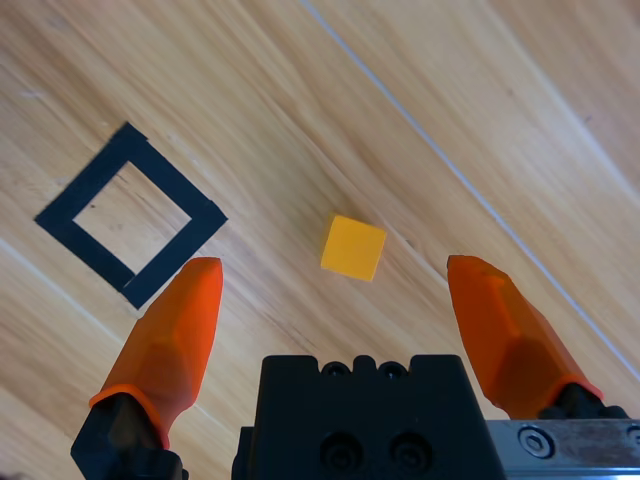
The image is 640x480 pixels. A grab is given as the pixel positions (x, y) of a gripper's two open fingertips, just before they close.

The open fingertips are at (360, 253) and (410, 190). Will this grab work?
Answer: No

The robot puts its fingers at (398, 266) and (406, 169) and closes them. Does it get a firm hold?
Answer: No

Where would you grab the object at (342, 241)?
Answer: [[308, 232], [384, 253]]

